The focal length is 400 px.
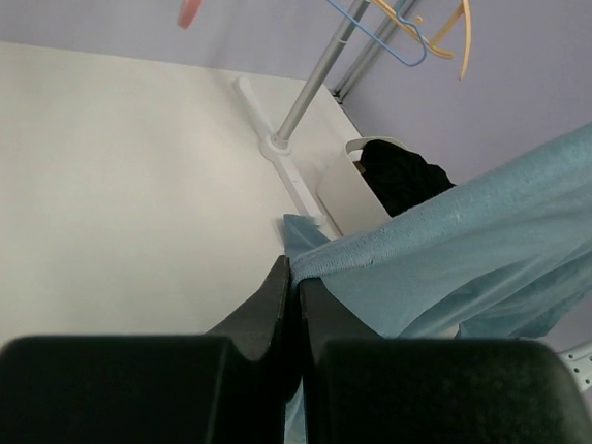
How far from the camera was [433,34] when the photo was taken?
2.963 feet

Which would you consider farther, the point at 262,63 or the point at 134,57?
the point at 262,63

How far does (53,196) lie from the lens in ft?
1.64

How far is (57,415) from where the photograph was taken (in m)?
0.03

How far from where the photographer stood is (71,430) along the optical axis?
3.0 centimetres

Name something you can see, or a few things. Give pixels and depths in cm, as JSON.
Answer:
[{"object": "white bin", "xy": [345, 187], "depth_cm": 69.2}, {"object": "t-shirt", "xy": [485, 244], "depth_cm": 16.7}]

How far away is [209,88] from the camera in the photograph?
790mm

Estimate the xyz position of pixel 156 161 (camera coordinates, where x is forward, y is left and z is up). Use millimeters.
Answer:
(613, 212, 92)

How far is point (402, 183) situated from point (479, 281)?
512 millimetres

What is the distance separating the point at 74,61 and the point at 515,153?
2.734 ft

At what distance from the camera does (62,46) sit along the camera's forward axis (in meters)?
0.65

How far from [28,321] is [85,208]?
15.8 centimetres

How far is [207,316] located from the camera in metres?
0.51

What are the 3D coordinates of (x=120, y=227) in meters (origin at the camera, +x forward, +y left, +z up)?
(0.520, 0.226, -0.007)

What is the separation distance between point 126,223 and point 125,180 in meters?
0.07

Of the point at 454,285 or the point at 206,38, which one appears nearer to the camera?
the point at 454,285

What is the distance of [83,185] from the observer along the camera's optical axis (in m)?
0.53

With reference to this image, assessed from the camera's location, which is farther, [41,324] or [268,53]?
[268,53]
